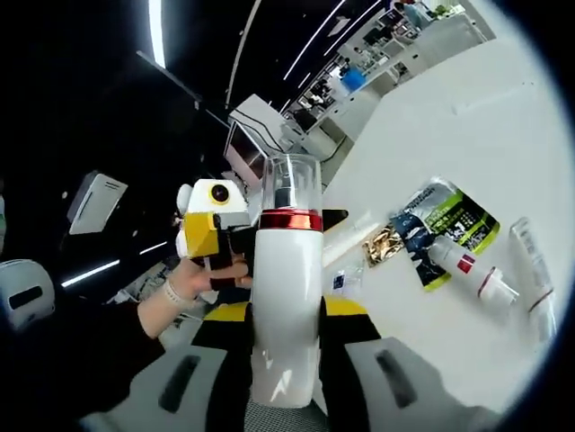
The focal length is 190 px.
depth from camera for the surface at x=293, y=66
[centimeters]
The camera is 396.7 centimeters from the surface at x=293, y=66.
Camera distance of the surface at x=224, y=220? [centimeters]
Somewhere near 20.5 centimeters.
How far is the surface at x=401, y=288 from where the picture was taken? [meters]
It's roughly 0.182 meters from the lens.
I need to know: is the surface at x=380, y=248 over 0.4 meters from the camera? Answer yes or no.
No.
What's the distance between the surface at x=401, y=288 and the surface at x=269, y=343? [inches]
That's roughly 7.0 inches.
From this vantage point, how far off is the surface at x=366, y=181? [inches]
The depth is 16.7 inches.
